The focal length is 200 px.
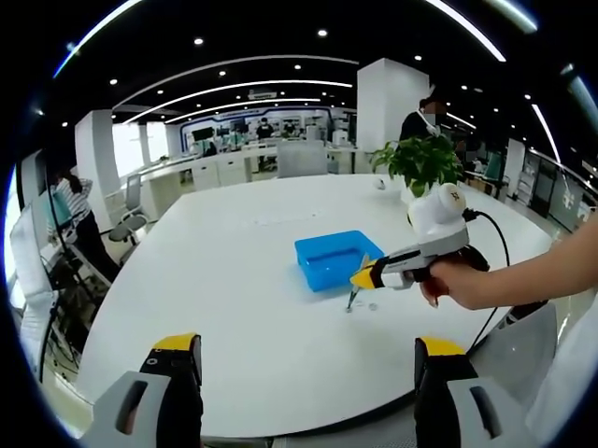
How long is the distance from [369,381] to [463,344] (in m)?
0.194

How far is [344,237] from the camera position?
47.2 centimetres

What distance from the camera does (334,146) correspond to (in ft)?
8.933

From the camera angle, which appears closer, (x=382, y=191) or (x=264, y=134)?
(x=382, y=191)

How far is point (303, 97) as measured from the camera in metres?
3.979

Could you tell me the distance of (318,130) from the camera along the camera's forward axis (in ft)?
8.712

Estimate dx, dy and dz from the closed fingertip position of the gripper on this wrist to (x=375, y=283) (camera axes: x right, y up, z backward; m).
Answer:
(0.088, 0.000, -0.142)

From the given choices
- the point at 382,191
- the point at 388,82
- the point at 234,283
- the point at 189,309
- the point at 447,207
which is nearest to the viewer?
the point at 447,207

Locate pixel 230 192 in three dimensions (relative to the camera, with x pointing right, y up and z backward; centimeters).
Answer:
(-40.8, 25.0, -94.8)

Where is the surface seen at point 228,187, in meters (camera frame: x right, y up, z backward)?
(-0.466, 0.311, -1.048)

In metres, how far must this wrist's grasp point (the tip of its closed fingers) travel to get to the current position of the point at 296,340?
0.204

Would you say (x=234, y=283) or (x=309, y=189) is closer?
(x=234, y=283)

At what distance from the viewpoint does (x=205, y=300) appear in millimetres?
356

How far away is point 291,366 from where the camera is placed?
9.86 inches

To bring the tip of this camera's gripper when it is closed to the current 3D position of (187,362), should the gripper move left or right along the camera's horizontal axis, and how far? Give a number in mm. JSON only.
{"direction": "left", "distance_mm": 59}

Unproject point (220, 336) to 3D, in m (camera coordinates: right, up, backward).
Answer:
(-0.152, -0.165, -0.288)

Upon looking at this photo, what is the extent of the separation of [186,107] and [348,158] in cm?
421.2

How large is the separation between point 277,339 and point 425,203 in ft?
0.947

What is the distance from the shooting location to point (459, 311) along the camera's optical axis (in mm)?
302

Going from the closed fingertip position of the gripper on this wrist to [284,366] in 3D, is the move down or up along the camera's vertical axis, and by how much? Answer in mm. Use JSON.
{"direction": "down", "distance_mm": 128}

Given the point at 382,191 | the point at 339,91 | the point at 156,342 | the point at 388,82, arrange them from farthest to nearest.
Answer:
the point at 339,91 > the point at 388,82 > the point at 382,191 > the point at 156,342

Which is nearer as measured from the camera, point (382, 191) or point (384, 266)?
point (384, 266)

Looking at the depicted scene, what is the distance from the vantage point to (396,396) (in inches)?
7.62

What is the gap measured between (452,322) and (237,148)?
4.562 meters

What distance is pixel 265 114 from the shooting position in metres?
4.185

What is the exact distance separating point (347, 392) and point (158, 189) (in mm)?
3123

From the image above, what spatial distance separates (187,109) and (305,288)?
5.548 meters
